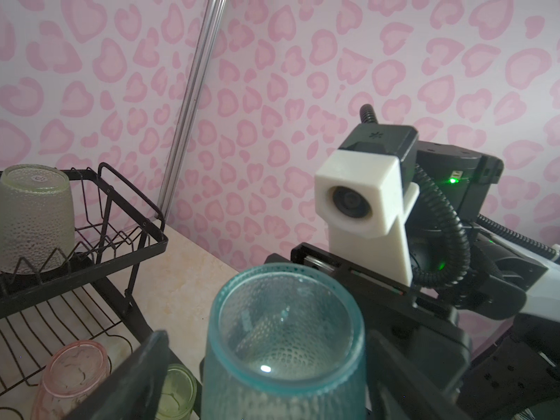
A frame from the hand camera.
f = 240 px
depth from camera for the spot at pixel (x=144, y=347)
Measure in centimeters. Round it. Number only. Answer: 8
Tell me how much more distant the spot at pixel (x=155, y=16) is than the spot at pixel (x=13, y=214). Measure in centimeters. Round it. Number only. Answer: 26
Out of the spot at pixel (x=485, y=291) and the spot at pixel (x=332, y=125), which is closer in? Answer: spot at pixel (x=485, y=291)
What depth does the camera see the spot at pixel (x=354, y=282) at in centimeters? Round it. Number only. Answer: 14
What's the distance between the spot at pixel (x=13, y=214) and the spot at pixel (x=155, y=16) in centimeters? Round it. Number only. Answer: 46
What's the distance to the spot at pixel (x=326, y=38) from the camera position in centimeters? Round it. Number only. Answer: 58
